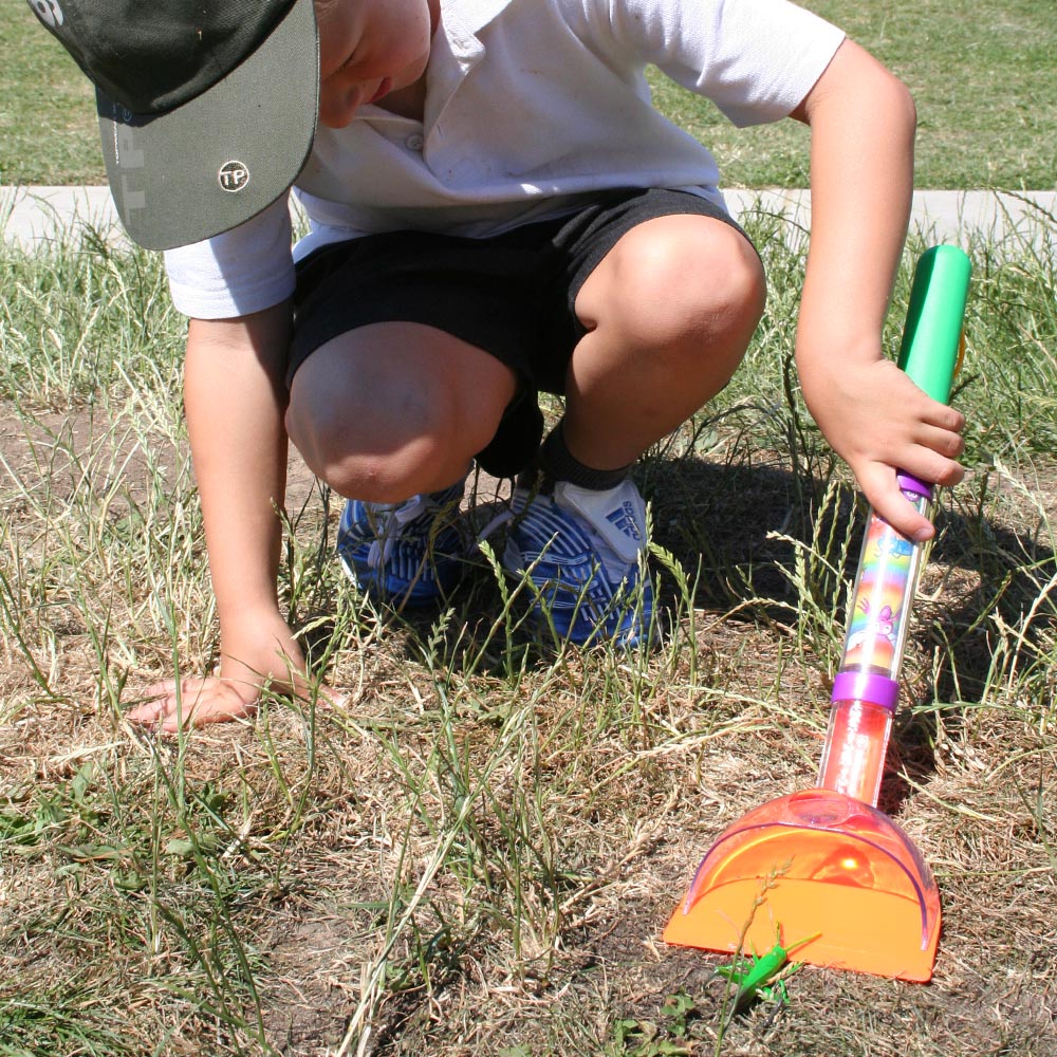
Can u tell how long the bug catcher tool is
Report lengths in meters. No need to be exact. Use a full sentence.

The longest visible dimension of the bug catcher tool is 0.4 metres.

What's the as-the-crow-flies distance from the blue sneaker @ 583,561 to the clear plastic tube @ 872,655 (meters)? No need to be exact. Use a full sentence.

distance from the blue sneaker @ 583,561 to the clear plastic tube @ 872,655 is roughly 0.3 metres

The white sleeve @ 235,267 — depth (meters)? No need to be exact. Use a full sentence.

The white sleeve @ 235,267 has a depth from the camera of 1.5 metres.

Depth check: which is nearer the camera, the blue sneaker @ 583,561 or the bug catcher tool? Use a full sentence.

Of the blue sneaker @ 583,561 and the bug catcher tool, the one in front from the camera's view is the bug catcher tool.

